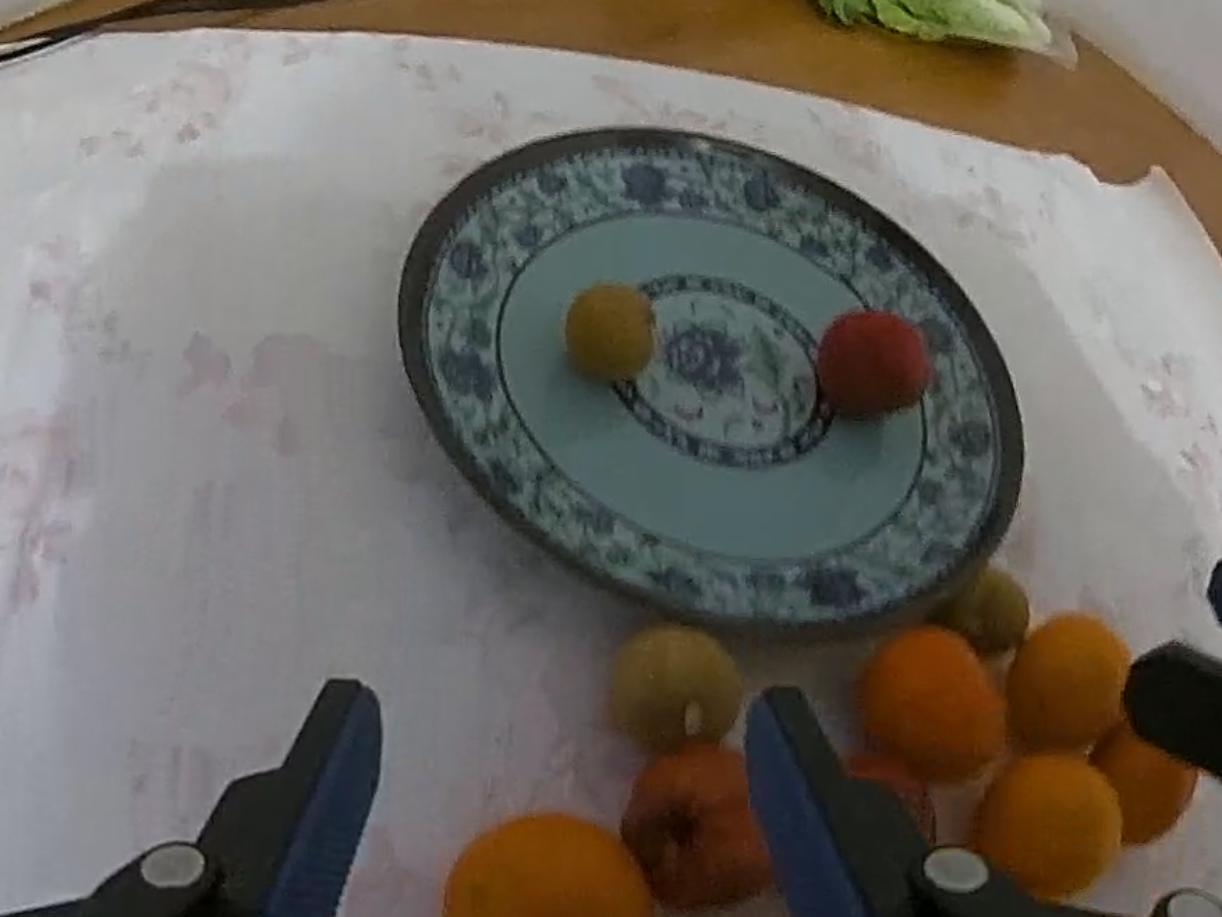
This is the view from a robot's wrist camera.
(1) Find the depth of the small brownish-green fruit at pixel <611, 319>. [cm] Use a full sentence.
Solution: The z-distance from the camera to the small brownish-green fruit at pixel <611, 319> is 20.7 cm.
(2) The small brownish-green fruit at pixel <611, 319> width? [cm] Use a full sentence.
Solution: To grasp the small brownish-green fruit at pixel <611, 319>, the gripper must open about 2.2 cm.
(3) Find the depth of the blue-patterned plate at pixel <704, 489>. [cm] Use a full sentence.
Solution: The blue-patterned plate at pixel <704, 489> has a depth from the camera of 20.8 cm.
